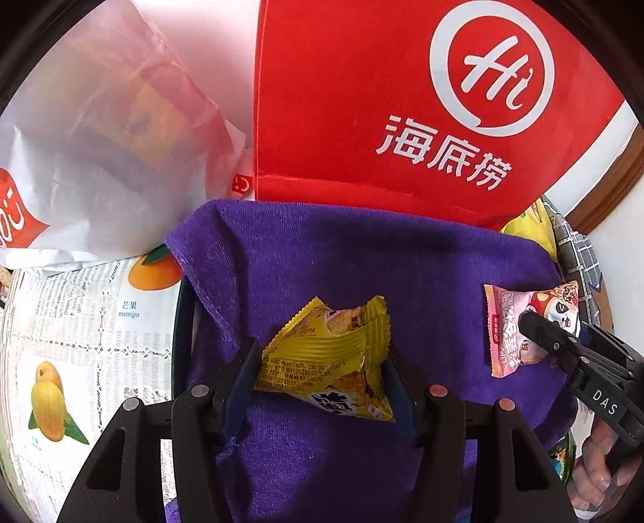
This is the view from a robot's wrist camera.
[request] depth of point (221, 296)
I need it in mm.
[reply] Approximately 127 mm.
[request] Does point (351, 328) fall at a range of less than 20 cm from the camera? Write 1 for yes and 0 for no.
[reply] 1
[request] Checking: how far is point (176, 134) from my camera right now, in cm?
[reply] Close to 10.0 cm.
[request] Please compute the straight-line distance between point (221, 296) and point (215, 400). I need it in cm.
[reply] Roughly 7.1 cm in a straight line.
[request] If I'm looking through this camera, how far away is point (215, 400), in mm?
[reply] 66 mm.
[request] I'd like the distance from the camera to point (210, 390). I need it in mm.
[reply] Roughly 71 mm.
